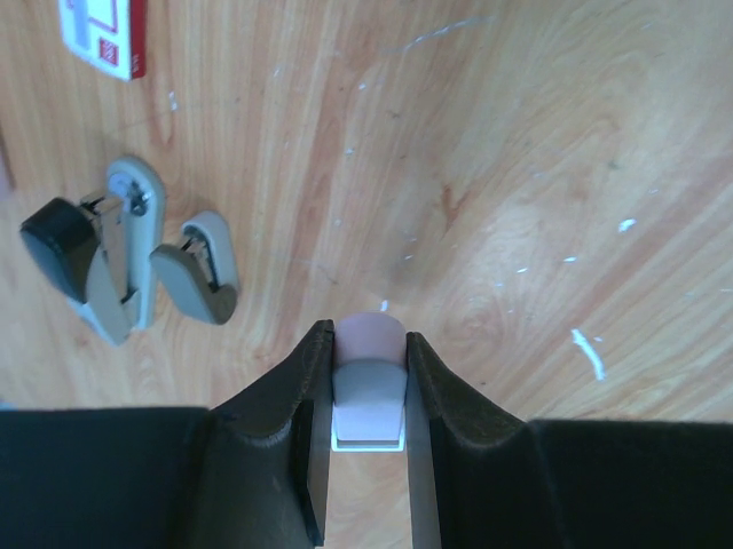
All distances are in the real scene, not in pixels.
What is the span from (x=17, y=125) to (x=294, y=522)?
0.33 meters

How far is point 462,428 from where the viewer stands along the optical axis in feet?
0.22

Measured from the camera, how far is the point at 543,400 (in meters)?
0.25

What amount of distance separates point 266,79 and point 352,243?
0.284 feet

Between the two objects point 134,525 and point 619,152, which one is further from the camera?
point 619,152

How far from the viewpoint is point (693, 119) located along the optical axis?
14.8cm

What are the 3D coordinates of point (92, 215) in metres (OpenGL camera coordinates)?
(-0.151, 0.034, -0.238)

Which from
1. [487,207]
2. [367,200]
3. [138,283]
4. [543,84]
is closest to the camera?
[543,84]

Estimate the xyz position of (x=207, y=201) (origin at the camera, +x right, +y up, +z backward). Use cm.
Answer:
(-9.5, 4.4, -25.6)

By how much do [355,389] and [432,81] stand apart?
121 millimetres

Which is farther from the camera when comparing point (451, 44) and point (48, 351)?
point (48, 351)

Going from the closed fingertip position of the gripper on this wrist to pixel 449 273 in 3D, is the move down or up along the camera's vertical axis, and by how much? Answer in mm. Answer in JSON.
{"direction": "up", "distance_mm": 21}

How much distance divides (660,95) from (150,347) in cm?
39.0

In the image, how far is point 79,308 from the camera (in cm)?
28.7

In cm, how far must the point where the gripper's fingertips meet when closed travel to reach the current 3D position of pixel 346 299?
11.1

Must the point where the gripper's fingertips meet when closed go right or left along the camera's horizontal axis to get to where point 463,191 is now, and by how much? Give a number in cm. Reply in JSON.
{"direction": "right", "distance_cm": 4.0}

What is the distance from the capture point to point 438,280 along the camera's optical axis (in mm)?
226

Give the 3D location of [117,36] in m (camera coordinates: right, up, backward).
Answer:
(-0.116, 0.110, -0.200)

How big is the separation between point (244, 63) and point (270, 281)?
12.5 centimetres

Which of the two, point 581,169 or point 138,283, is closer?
point 581,169

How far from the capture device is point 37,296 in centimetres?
40.9

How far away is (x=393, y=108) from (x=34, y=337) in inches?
18.88

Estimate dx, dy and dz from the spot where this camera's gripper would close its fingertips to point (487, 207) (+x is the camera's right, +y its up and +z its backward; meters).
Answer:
(0.050, 0.049, -0.044)

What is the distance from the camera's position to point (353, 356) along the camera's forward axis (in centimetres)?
11.8

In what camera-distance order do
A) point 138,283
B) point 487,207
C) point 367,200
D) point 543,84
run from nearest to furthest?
point 543,84, point 487,207, point 367,200, point 138,283

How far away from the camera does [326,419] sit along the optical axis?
0.362 ft

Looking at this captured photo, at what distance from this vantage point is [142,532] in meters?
0.03
